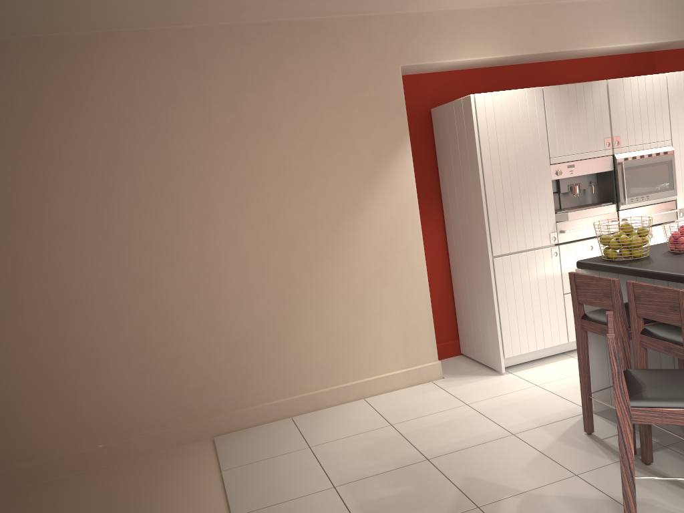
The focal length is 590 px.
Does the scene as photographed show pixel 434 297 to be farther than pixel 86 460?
Yes

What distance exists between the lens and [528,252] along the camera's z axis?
4829 mm

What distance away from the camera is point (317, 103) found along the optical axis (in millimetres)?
4542

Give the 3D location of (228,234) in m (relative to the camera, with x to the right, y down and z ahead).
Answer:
(-0.85, -0.14, 4.42)

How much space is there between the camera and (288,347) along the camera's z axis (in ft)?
15.1

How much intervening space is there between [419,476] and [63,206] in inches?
116

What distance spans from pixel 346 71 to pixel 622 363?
300 centimetres

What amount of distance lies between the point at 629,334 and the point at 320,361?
7.58ft

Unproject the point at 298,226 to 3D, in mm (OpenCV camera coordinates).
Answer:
(-332, -202, 4569)

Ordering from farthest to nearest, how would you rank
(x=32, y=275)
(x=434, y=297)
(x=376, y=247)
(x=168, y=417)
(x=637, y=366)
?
(x=434, y=297) → (x=376, y=247) → (x=168, y=417) → (x=32, y=275) → (x=637, y=366)

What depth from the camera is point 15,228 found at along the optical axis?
400cm

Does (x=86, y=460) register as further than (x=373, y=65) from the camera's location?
No

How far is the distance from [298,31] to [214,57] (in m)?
0.66

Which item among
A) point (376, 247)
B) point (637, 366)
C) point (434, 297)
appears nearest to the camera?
point (637, 366)

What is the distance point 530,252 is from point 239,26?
287cm

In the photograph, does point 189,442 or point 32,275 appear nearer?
point 32,275

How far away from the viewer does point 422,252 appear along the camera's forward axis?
489 cm

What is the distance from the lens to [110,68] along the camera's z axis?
161 inches

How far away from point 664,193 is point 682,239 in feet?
5.83

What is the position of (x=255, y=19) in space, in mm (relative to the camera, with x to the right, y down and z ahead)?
(-629, -1702, 4309)

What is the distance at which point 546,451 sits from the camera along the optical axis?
3.52 meters

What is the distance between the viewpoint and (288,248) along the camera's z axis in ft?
15.0

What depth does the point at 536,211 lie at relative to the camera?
482 centimetres
